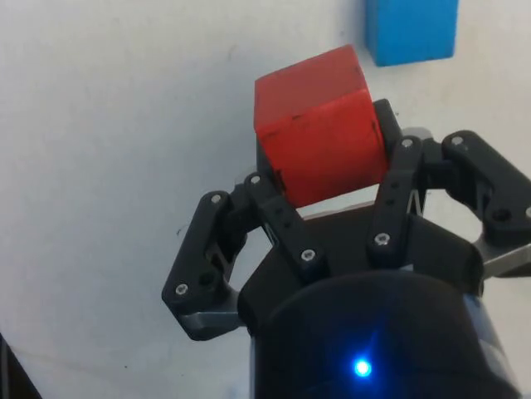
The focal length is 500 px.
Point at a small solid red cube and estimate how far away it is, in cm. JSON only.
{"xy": [316, 122], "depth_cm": 18.7}
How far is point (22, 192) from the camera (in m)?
0.45
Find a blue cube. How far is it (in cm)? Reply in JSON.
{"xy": [406, 31], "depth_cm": 31.3}
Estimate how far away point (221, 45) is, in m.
0.37
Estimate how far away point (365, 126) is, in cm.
18.8
